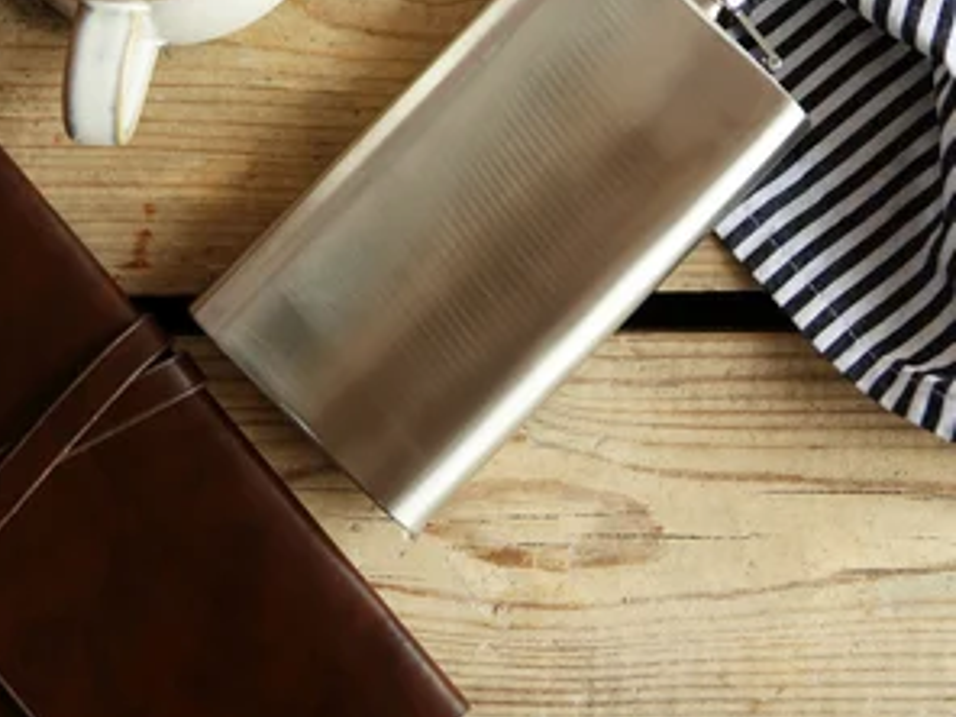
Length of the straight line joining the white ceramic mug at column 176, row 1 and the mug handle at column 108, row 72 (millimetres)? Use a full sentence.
distance from the white ceramic mug at column 176, row 1 to the mug handle at column 108, row 72 is roughly 23mm
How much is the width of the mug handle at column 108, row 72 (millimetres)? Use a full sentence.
A grasp on the mug handle at column 108, row 72 requires a jaw opening of about 18mm.
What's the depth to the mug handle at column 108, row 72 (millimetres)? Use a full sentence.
Measured from the camera, the mug handle at column 108, row 72 is 628mm away.
